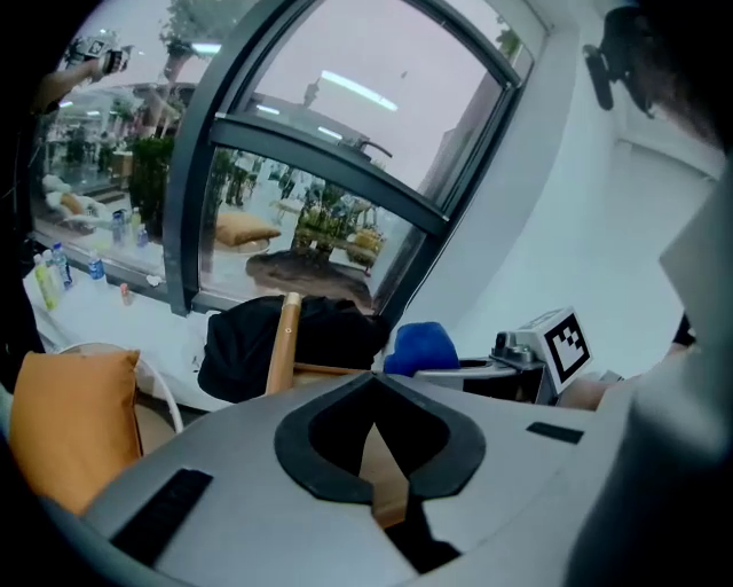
Depth estimate for the blue cloth located at (422, 345), please. [meters]
Answer: 0.185
Which one is farther, camera-wise: the point at (513, 251) or the point at (466, 167)?
Answer: point at (466, 167)
If you measured straight from the point at (513, 251) to the blue cloth located at (422, 345) with a ruler, what would you get (meters)?
Answer: 0.470
How much farther into the scene does the point at (384, 273) lie than the point at (459, 287) (meters)?
Answer: 0.389
